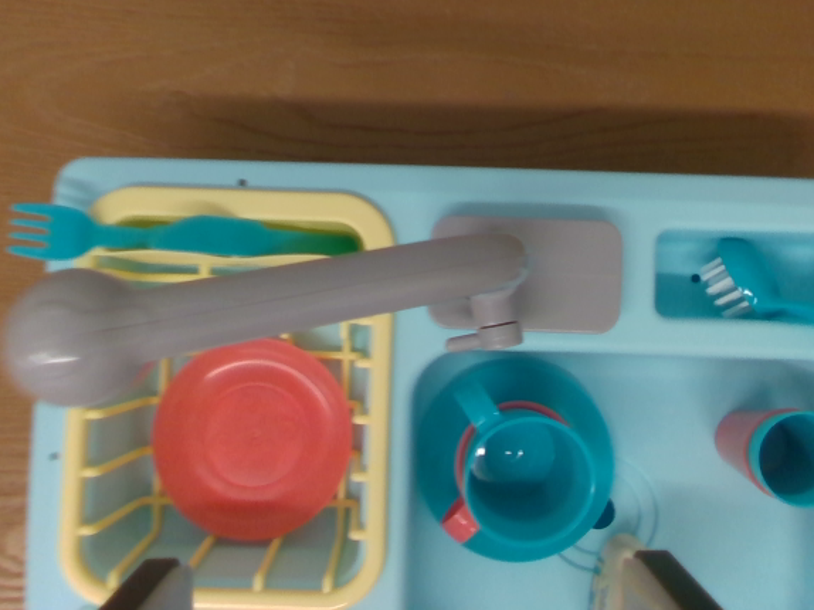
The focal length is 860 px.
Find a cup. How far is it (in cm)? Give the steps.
Pixel: (792, 453)
Opposite edges: (782, 409), (782, 501)
Apparent size = 501 - 409 = 92 px
Real size ~ 4.3 cm
Distance = focal length * real size / apparent size = 860 * 4.3 / 92 = 40.2 cm
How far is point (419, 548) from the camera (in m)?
0.436
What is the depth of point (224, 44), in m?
0.498
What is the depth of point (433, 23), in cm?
49.6
